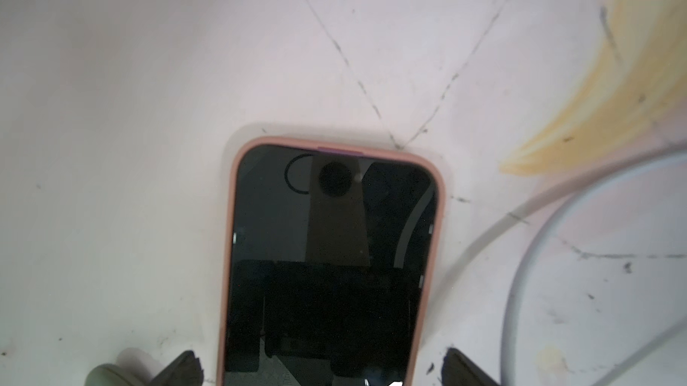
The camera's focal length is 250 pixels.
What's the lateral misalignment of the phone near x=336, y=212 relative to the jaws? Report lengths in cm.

0.6 centimetres to the right

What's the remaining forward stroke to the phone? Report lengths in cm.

2.0 centimetres

